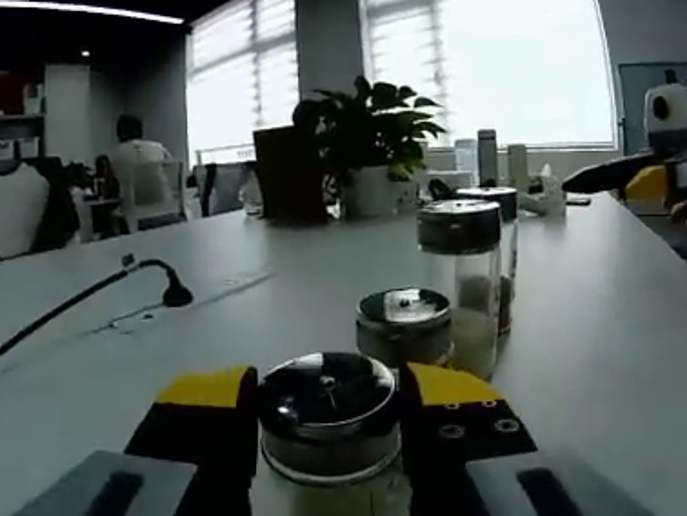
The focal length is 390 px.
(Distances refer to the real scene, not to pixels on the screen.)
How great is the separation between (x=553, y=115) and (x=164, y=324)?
2419mm

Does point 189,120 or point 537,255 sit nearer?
point 537,255

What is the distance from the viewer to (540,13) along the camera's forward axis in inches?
71.90

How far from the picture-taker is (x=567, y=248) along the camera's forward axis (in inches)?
21.09

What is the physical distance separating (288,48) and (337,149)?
262.2 centimetres

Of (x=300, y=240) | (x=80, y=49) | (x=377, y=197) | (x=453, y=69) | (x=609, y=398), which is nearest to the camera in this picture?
(x=609, y=398)

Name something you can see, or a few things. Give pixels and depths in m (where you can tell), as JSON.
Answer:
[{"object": "potted plant", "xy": [366, 142], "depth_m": 0.919}, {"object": "taller bottle", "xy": [464, 277], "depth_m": 0.216}, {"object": "white tabletop", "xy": [647, 367]}, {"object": "short glass seasoning bottle", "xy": [331, 467]}, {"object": "black cable", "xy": [11, 342]}]

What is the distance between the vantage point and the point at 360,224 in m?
0.88

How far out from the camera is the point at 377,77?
258.2cm

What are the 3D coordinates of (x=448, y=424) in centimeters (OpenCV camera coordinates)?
(2.3, 3.8, 7.7)

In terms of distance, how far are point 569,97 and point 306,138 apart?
1918 millimetres

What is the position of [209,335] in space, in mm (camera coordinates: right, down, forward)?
(-126, 77, 346)

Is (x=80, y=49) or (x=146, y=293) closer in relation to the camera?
(x=146, y=293)

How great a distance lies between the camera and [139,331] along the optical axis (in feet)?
1.14

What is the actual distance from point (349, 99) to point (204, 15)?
364.2cm

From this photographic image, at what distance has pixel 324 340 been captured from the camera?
330 millimetres

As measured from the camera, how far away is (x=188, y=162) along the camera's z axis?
4.05 meters

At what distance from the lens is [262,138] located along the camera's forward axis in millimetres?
1002
